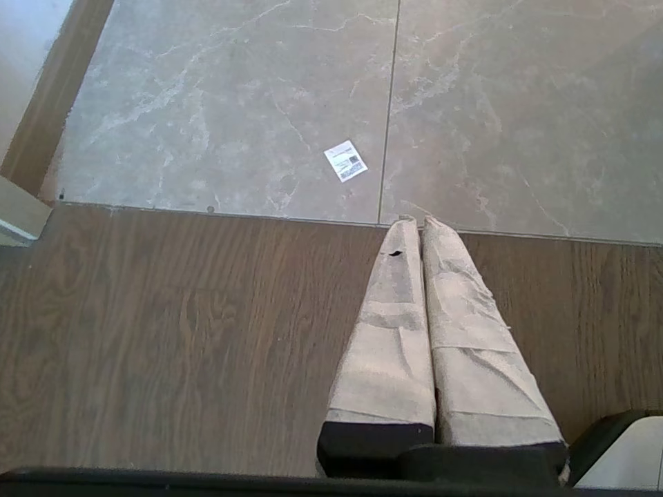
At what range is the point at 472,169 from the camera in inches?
29.97

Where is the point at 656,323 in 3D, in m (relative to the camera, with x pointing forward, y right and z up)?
(0.630, 0.493, -0.114)

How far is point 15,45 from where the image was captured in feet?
2.582

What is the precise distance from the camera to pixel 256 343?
687 mm

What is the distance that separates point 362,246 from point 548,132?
398mm

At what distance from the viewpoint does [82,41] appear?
91.3cm

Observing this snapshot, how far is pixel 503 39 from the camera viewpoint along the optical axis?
862mm

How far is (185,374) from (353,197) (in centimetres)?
38.0

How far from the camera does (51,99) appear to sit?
2.782ft

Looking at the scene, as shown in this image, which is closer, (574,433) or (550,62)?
(574,433)

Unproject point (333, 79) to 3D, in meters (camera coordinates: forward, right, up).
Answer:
(0.867, 0.005, 0.324)

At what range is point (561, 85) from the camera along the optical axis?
806 millimetres

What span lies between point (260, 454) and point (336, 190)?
42.7 cm

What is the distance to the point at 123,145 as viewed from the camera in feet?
2.788

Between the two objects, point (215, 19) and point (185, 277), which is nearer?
point (185, 277)

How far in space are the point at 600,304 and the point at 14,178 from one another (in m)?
0.962

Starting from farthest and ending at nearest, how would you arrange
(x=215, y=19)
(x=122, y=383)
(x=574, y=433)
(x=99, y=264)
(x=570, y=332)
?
(x=215, y=19) → (x=99, y=264) → (x=122, y=383) → (x=570, y=332) → (x=574, y=433)

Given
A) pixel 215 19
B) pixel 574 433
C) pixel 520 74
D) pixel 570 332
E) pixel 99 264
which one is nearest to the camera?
pixel 574 433

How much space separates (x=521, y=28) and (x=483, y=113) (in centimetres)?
22.7

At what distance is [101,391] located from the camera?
2.268ft

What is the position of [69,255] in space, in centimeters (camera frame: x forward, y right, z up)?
(77.7, -42.6, -1.3)

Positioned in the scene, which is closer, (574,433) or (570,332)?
(574,433)

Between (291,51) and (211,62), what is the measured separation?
157mm
